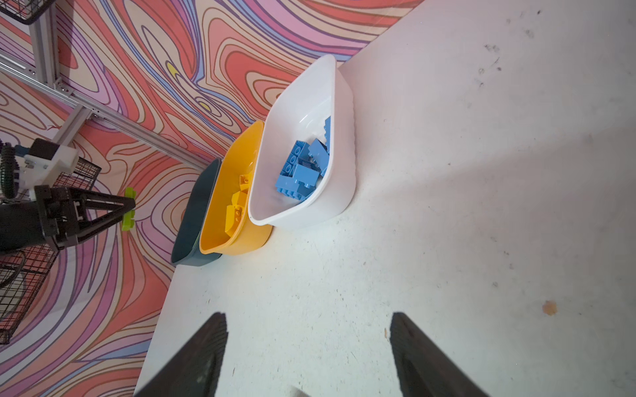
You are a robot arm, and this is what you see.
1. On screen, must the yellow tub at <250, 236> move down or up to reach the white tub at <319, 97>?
up
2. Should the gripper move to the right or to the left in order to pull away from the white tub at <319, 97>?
left
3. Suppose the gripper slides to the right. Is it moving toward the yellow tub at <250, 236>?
no
